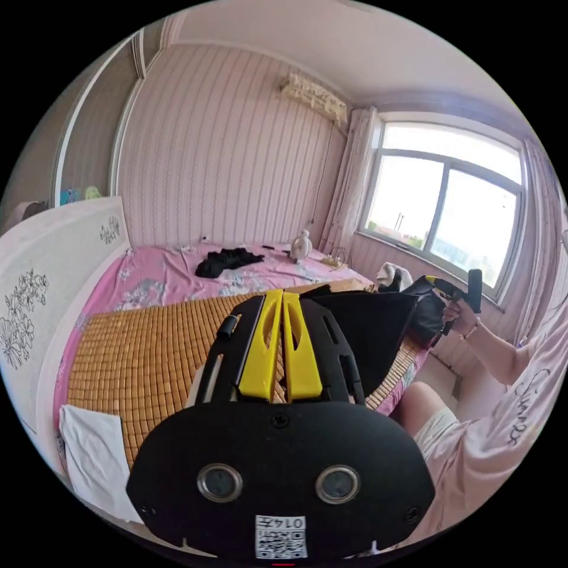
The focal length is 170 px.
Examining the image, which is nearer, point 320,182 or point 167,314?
point 167,314

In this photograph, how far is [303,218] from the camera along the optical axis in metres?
2.333

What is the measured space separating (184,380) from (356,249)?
2606 mm

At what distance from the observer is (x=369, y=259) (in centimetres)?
225.5

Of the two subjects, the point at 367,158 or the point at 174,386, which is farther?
the point at 367,158

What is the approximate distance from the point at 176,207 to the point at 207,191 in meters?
0.393

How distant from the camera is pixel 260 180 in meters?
1.786

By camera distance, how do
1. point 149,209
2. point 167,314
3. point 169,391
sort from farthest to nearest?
point 149,209 → point 167,314 → point 169,391

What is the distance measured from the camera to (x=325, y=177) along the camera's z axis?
2.156 m

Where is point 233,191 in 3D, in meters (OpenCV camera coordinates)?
(-0.607, -1.154, 1.708)

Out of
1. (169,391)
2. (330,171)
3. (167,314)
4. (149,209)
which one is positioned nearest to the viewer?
(169,391)

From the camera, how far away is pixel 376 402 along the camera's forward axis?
0.529 meters

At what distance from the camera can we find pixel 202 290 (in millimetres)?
1000

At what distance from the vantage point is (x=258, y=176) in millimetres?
1744

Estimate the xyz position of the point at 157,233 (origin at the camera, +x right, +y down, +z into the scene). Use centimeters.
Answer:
(-145.8, -64.1, 150.3)

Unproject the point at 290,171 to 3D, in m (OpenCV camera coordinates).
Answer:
(0.076, -1.563, 1.891)

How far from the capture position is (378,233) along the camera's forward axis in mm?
2219

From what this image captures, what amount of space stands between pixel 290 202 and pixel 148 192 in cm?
176.6

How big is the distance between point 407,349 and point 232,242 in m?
2.092

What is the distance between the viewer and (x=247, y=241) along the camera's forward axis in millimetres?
2106

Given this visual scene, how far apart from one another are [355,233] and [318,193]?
2.730ft

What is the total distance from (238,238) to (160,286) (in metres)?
1.280
